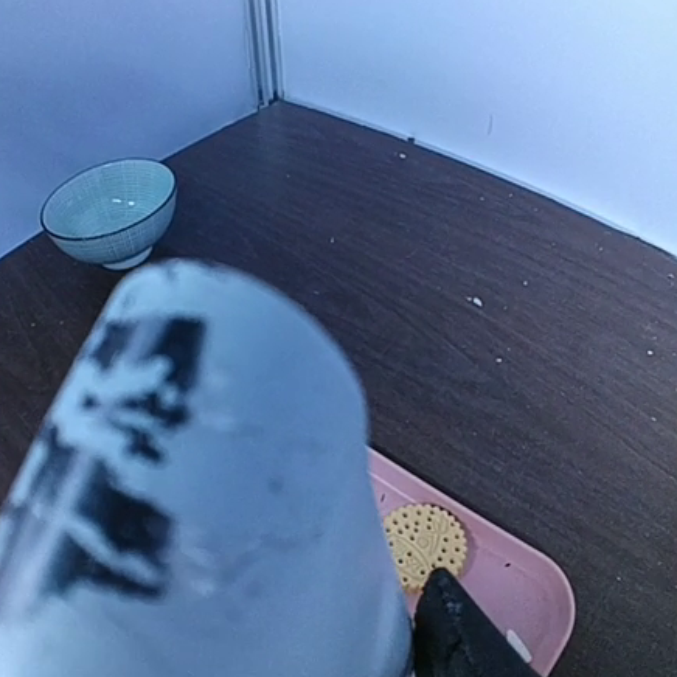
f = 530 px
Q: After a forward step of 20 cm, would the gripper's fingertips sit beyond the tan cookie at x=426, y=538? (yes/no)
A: yes
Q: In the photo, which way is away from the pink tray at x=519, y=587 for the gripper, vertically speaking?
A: up
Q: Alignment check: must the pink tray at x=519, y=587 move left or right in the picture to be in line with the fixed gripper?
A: left
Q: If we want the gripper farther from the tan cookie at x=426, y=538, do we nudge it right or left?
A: left
